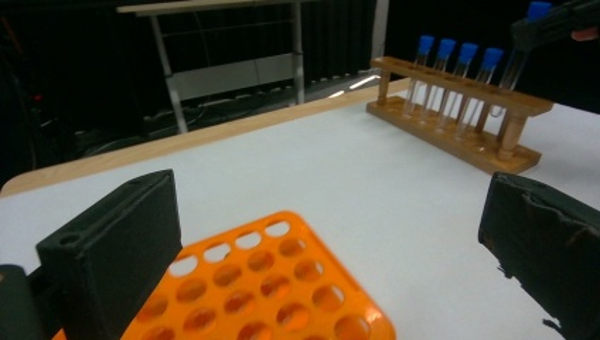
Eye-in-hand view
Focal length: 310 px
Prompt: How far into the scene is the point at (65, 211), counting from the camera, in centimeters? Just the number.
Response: 32.4

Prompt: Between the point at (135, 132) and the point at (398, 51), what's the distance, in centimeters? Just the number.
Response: 142.8

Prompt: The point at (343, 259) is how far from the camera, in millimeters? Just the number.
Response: 259

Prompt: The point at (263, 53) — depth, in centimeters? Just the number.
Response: 217.2

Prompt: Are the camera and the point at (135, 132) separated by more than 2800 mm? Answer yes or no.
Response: no

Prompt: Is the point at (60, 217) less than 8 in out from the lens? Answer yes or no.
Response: no

